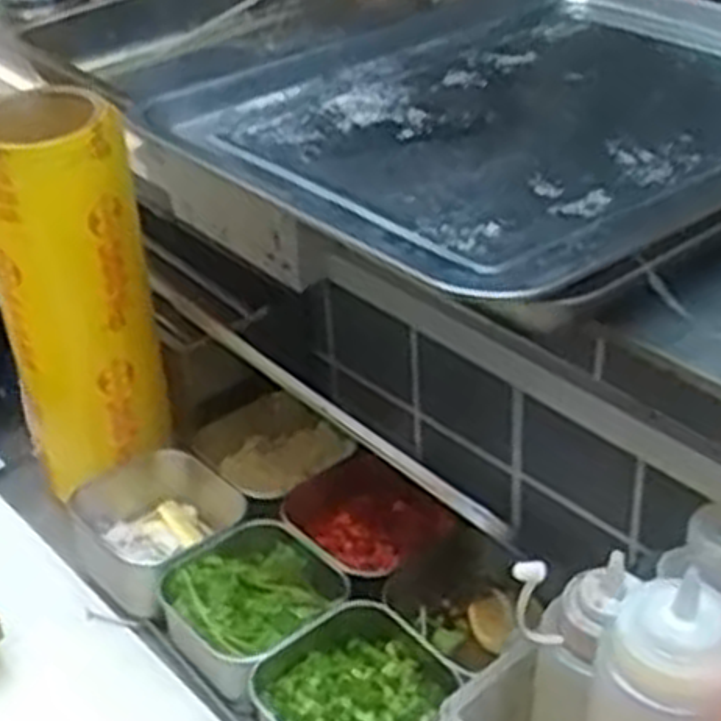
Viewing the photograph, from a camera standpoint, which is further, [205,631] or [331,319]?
[331,319]

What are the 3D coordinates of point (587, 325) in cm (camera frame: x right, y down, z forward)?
(12.0, -1.8, 65.0)

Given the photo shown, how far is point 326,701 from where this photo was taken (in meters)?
0.723

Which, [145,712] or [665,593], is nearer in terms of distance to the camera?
[665,593]

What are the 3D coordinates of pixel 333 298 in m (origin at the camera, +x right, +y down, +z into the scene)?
(-0.021, -0.046, 0.911)

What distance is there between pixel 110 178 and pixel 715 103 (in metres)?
0.386

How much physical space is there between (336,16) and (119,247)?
364 mm

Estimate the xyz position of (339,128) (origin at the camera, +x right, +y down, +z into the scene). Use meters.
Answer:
(-0.014, -0.146, 0.766)

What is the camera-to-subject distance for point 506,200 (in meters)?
0.669

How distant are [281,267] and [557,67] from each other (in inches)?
9.49

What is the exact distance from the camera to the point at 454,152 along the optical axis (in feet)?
2.410

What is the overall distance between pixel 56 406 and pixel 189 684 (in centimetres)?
22.4

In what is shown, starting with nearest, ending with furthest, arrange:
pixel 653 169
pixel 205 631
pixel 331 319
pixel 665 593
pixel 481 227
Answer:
1. pixel 665 593
2. pixel 481 227
3. pixel 653 169
4. pixel 205 631
5. pixel 331 319

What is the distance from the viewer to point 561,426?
76.6 cm

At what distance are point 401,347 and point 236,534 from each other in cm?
18.0

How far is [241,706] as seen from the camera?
2.461ft

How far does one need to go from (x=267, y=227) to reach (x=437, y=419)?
0.187 m

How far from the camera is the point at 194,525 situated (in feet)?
2.963

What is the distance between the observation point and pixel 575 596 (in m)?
0.628

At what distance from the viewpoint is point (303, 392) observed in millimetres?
743

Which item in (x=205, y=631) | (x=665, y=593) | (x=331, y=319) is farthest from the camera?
(x=331, y=319)

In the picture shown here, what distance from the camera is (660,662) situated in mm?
521

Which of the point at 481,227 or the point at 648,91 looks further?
the point at 648,91
